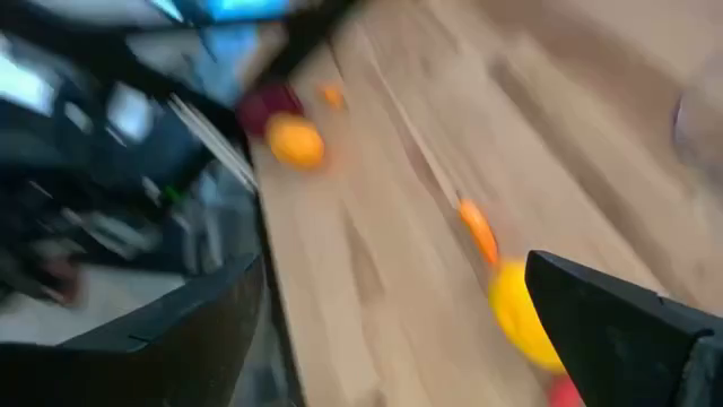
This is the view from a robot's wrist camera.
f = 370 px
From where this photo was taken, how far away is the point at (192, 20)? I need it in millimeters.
Depth: 447 mm.
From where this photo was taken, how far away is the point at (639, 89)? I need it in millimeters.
Depth: 249 mm.
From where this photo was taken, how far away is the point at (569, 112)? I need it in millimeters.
Depth: 275 mm.
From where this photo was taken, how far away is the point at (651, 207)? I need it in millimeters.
Depth: 230 mm.
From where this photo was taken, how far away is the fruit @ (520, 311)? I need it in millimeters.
Depth: 219 mm.
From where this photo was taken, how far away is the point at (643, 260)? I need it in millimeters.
Depth: 226 mm.
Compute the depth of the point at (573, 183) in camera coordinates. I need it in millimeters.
I'd estimate 262 mm.
